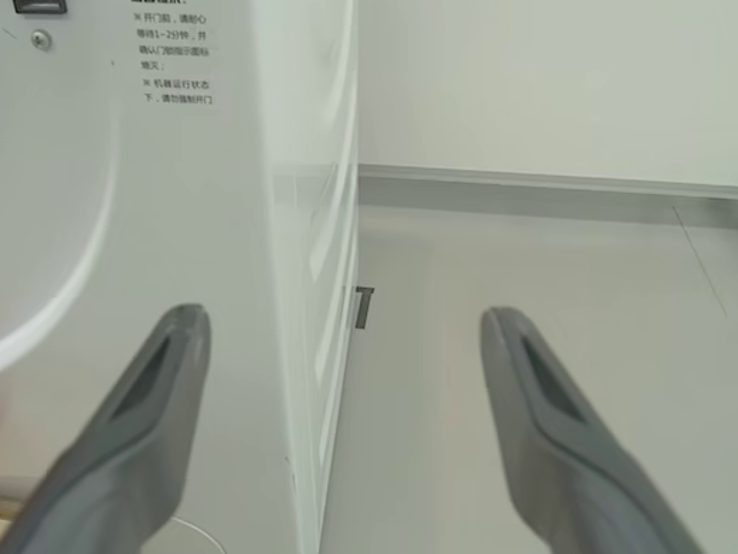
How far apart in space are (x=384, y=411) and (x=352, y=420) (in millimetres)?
35

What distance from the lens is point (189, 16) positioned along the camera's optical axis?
25.6 cm

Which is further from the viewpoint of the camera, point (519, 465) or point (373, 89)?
point (373, 89)

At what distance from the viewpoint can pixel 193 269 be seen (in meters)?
0.329

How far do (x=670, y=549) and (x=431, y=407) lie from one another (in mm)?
667

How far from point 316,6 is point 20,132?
175mm

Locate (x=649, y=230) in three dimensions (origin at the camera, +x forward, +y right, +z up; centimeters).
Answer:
(101.2, 39.2, 6.5)

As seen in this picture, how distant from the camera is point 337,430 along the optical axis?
69.3 centimetres

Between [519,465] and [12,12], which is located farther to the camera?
[12,12]

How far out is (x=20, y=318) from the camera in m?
0.374

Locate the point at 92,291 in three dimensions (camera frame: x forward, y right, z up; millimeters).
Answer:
(338, -138, -8)

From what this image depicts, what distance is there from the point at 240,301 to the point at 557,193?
33.16 inches

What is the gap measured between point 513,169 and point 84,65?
2.548 feet

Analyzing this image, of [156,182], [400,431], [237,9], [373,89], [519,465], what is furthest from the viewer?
[373,89]

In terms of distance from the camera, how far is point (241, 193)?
302 mm

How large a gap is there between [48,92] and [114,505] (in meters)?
0.274

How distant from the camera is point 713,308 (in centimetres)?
86.9

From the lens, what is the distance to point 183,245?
1.051 feet

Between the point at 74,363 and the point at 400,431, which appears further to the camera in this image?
the point at 400,431

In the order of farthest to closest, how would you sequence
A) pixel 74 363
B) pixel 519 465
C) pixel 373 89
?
pixel 373 89 > pixel 74 363 > pixel 519 465

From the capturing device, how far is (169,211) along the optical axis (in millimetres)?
308

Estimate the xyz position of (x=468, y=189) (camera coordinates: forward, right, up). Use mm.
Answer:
(1105, 153, 136)

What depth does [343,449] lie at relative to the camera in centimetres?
67.8
